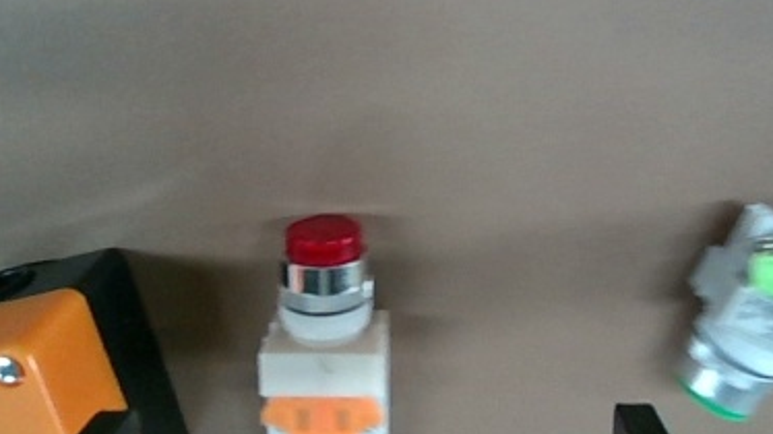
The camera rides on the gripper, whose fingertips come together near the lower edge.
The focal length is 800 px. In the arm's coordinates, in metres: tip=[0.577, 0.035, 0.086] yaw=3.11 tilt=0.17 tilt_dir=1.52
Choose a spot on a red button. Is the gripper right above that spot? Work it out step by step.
Red button: at (323, 242)
Where the gripper would land: (400, 242)
Error right in the image ≈ -0.021 m
Error up in the image ≈ 0.010 m
Image right, in the arm's axes = (cos(yaw), sin(yaw)) = (cos(3.11), sin(3.11)) = (-1.000, 0.032)
Image up, in the arm's axes = (-sin(yaw), cos(yaw)) = (-0.032, -1.000)
Move = error right · image right + error up · image up = -0.021 · (-1.000, 0.032) + 0.010 · (-0.032, -1.000) = (0.021, -0.011) m
Target = tip + move = (0.577, 0.035) + (0.021, -0.011) = (0.598, 0.024) m
Distance to move = √(0.021² + (-0.011)²) = 0.024 m
Lined up (within 0.02 m)? 0.024 ≥ 0.02, so no
